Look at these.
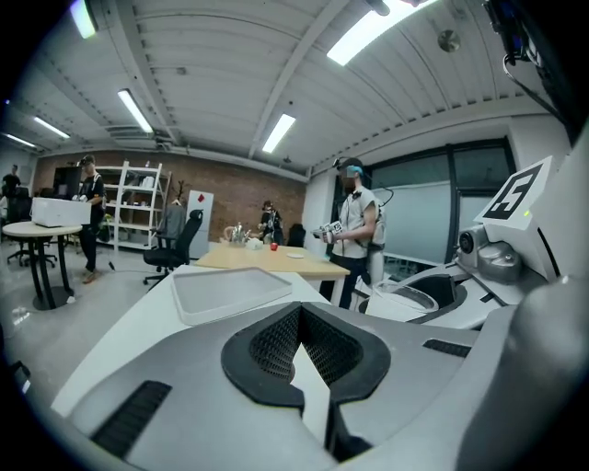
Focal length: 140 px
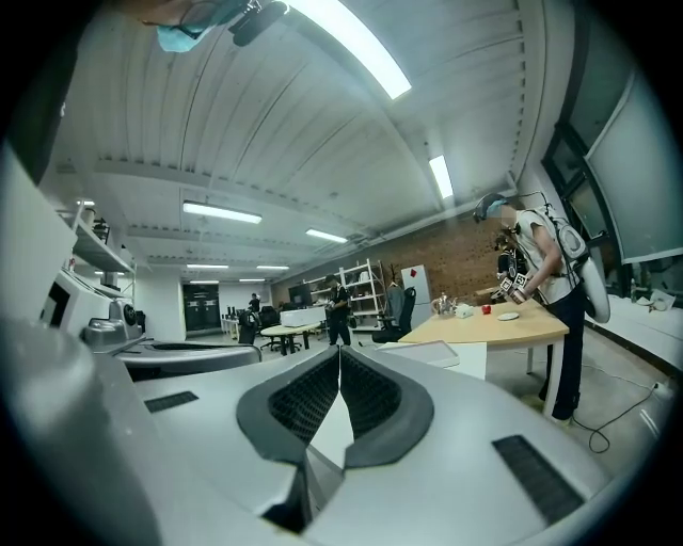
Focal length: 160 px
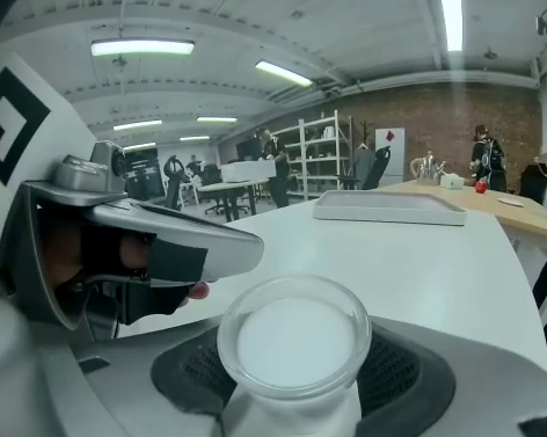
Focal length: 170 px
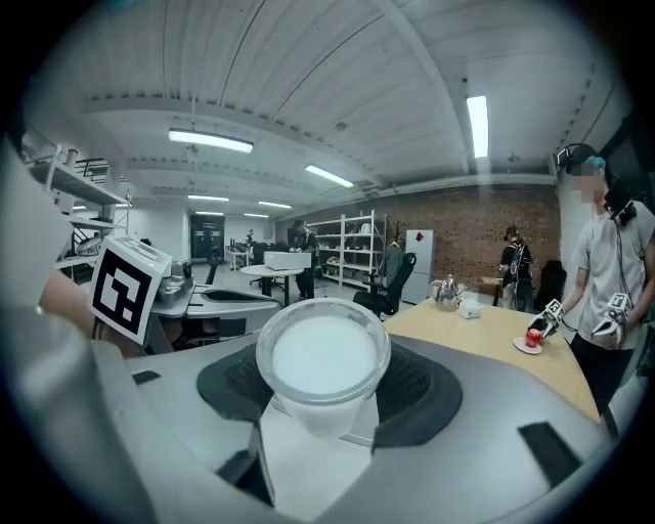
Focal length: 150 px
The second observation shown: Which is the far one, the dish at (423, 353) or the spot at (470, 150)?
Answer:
the spot at (470, 150)
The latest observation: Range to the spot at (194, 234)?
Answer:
5.39 meters
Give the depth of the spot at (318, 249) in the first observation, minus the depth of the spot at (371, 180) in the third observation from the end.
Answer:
1.09 meters
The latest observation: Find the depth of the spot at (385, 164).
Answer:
2.79 meters
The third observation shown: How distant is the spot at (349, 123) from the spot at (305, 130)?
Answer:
1.11 meters
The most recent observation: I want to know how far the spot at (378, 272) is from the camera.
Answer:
3.62 meters
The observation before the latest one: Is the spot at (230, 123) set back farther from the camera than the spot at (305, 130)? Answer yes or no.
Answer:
yes
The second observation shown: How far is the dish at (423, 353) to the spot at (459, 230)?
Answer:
3.67 meters
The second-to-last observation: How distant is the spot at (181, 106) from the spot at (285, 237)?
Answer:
5.38 meters
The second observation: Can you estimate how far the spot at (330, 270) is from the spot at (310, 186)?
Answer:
3.77 meters
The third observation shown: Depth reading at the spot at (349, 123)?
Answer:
3.46 meters
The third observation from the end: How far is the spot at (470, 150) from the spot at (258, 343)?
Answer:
6.48 meters
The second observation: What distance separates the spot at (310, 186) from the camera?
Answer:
2.35 meters
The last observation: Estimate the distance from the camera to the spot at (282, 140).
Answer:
1.95 meters
